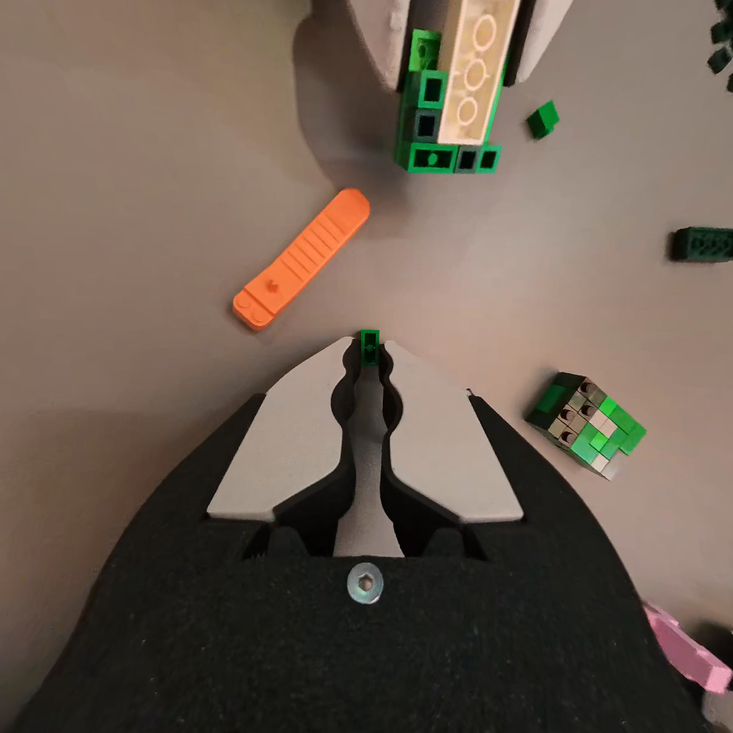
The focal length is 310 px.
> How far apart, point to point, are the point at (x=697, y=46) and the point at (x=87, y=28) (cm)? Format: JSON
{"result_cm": 27.4}
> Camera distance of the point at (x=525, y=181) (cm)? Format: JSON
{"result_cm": 15.0}
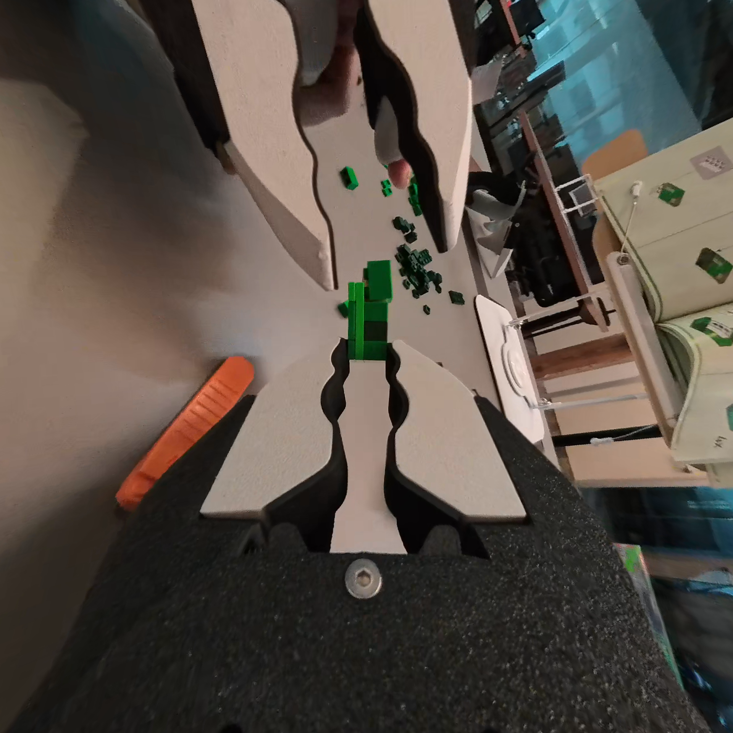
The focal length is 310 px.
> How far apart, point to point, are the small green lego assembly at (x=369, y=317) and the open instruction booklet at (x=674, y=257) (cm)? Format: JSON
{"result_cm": 40.2}
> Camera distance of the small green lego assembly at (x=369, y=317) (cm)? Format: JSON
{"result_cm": 12.5}
